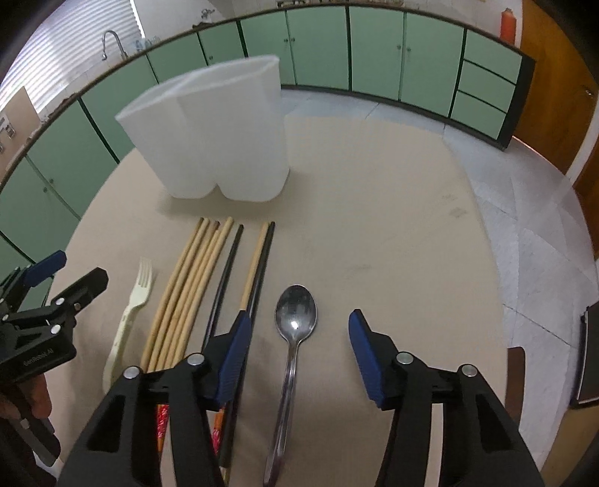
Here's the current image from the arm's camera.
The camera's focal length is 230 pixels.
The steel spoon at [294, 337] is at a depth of 6in.
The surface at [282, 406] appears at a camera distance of 5in.
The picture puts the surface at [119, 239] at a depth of 9in.
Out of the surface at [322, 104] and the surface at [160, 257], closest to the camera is the surface at [160, 257].
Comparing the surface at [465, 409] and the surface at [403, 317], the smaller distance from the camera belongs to the surface at [465, 409].
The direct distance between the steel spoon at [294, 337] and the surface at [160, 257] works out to 6in.
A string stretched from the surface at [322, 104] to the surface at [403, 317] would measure 64in.
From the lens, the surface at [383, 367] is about 3in away.
